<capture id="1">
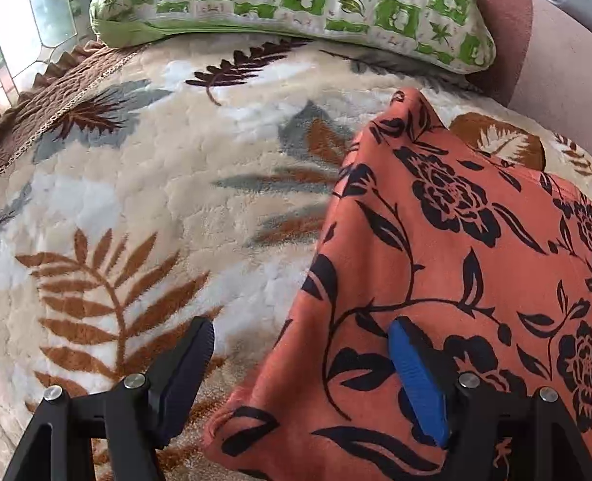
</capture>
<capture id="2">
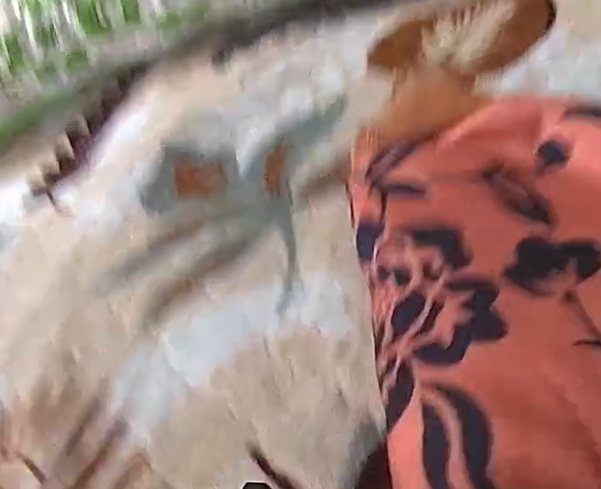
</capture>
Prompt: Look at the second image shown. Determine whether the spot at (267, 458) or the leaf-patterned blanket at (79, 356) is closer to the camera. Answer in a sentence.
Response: It looks like the spot at (267, 458) is nearer.

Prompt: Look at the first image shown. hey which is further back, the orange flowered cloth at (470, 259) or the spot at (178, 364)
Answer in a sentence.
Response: The orange flowered cloth at (470, 259) is further away.

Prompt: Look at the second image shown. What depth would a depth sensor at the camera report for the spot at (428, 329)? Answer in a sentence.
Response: That's 13.7 cm.

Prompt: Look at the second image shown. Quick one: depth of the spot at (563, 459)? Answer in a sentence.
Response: The camera is 10.1 cm from the spot at (563, 459).

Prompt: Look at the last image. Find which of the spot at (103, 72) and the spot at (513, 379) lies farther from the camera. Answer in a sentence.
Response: The spot at (103, 72) is the more distant one.

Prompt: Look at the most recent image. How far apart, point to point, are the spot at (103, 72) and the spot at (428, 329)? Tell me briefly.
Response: Approximately 36.7 cm.

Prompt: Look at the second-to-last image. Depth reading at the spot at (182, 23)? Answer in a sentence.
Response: I'd estimate 25.8 cm.

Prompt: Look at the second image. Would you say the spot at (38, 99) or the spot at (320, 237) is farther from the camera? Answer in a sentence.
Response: The spot at (38, 99) is deeper.

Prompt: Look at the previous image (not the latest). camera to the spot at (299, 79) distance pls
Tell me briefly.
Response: 24.8 cm or so.

